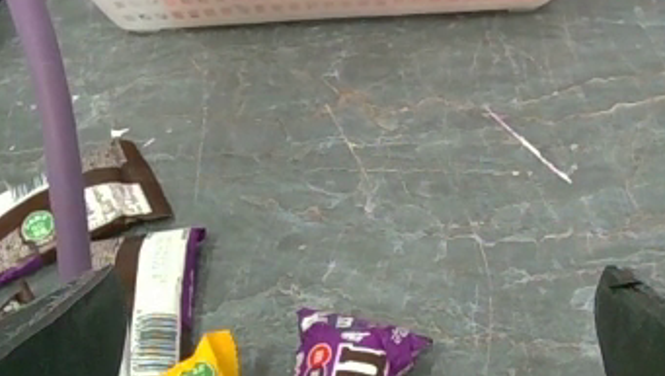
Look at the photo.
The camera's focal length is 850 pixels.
How far does the camera sit from point (379, 80) in centimetres?

approx. 48.4 centimeters

What's the z-distance of point (625, 147) from the camera in centimetres?

approx. 42.7 centimeters

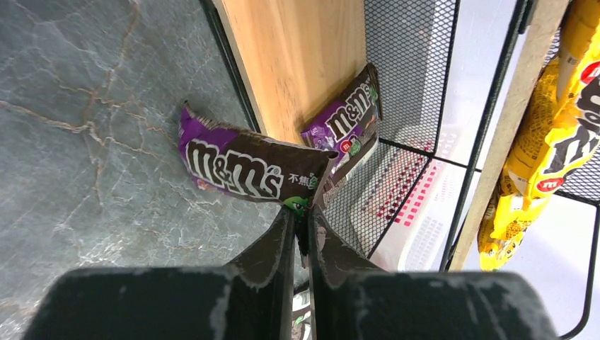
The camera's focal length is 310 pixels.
How far does the camera sit from point (550, 232) in centimetres?

approx. 61.4 centimeters

What's the z-distance of point (355, 41) from the camera in centimetres?

approx. 28.6 centimeters

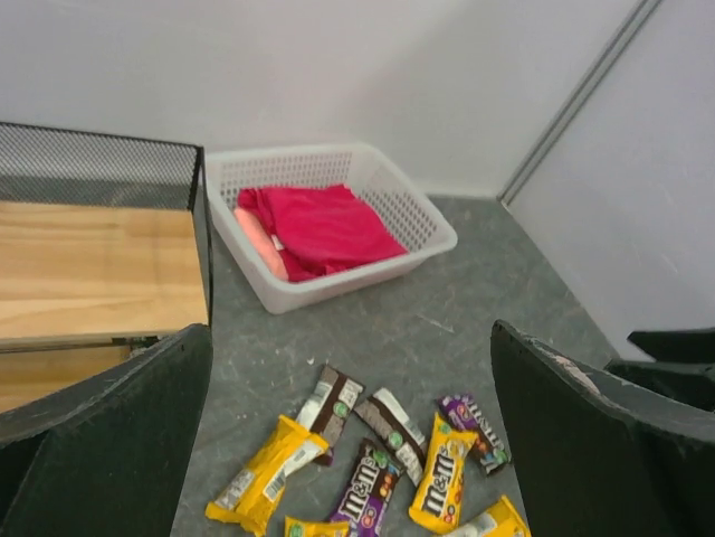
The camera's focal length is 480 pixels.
How far does the camera sit from point (603, 194) in centimetres?

approx. 94.9 centimeters

What's the z-distance of point (3, 62) from the camera in centimetres?

approx. 58.3 centimeters

